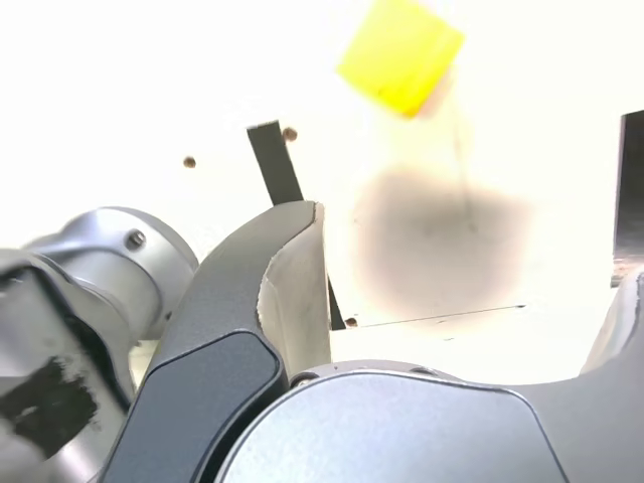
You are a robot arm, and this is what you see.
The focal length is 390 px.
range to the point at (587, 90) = 19 cm.
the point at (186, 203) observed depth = 25 cm.
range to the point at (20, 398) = 16 cm.
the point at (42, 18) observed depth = 21 cm.
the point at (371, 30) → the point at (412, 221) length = 11 cm.
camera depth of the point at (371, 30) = 16 cm.
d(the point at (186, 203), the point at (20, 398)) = 13 cm.
